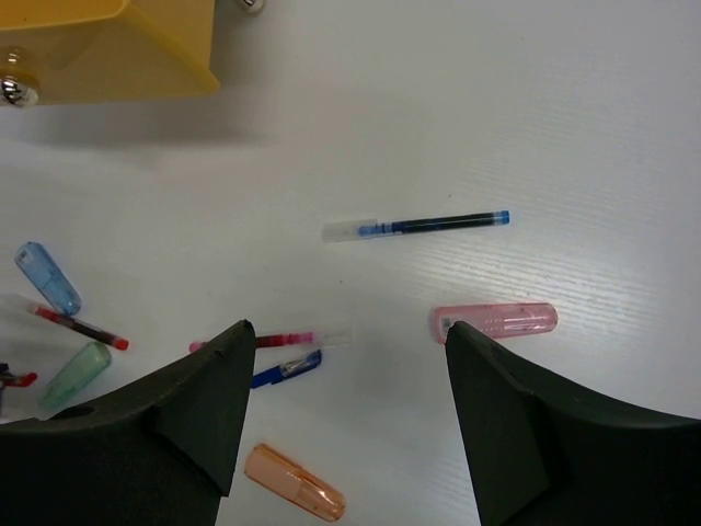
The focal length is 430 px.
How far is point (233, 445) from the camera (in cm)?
12.1
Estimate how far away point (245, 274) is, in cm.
36.2
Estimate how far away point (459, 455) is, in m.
0.313
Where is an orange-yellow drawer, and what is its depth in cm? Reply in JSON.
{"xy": [69, 49], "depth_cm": 22.4}
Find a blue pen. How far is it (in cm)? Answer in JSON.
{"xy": [368, 229], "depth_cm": 34.0}
